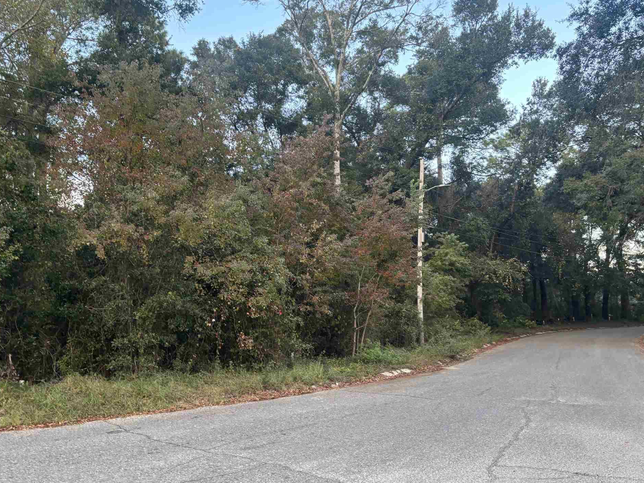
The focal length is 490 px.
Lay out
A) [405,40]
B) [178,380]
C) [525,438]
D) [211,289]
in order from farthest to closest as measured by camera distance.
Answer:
[405,40] → [211,289] → [178,380] → [525,438]

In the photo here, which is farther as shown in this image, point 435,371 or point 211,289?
point 435,371

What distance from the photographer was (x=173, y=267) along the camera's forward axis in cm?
1122

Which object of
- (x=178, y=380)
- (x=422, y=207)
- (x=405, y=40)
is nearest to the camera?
(x=178, y=380)

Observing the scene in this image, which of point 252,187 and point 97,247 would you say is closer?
point 97,247

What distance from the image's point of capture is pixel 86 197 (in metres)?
11.0

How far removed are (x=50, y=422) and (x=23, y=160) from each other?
6705 mm

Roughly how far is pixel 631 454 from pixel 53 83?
62.1 ft

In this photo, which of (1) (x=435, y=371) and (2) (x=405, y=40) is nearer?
(1) (x=435, y=371)

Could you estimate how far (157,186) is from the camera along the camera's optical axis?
10.6 meters

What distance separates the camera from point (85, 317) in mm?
10806

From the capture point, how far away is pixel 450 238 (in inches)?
982

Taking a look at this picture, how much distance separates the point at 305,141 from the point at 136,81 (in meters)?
5.13

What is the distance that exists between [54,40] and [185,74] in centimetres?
671

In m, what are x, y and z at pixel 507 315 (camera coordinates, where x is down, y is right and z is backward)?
(5.61, 14.03, -36.86)

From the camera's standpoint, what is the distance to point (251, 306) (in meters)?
10.9

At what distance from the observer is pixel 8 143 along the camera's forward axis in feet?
34.7

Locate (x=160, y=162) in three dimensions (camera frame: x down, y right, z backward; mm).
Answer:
(-1949, -3969, -11928)

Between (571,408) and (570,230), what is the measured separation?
122 ft

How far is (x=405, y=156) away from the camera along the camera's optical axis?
29164 millimetres

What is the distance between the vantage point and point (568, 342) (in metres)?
25.3

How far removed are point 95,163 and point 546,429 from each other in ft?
34.2

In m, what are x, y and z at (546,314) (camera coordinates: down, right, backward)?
(6.39, 19.69, -42.94)
